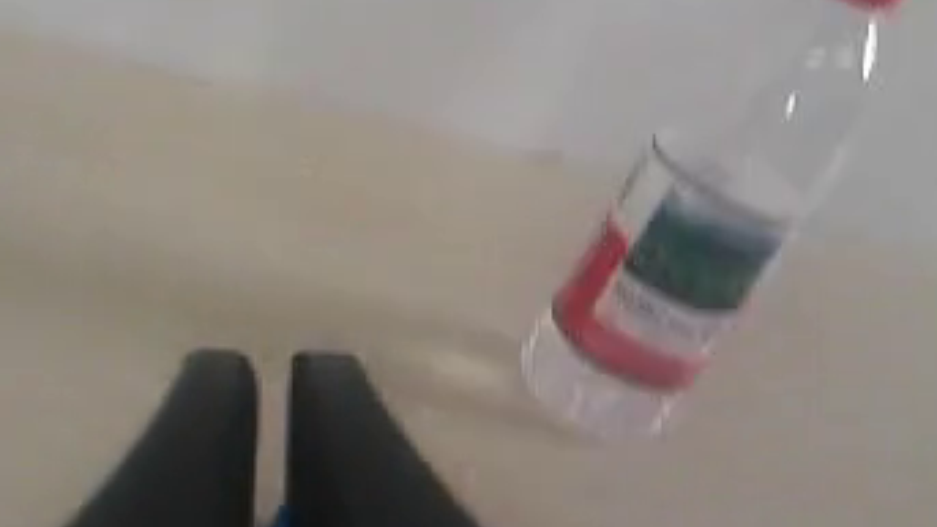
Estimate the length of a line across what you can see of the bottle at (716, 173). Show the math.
True size ≈ 5.8 cm
Opposite edges: (659, 134), (794, 228)
Apparent size = √((794 − 659)² + (228 − 134)²) = 165 px
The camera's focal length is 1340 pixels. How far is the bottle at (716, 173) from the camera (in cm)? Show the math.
Depth = focal length × true size ÷ apparent size = 1340 × 5.8 ÷ 165 = 47.1 cm
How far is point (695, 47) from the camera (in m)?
0.71
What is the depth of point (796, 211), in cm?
49.2
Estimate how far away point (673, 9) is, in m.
0.69
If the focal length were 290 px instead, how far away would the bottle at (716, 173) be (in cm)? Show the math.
Depth = focal length × true size ÷ apparent size = 290 × 5.8 ÷ 165 = 10.2 cm
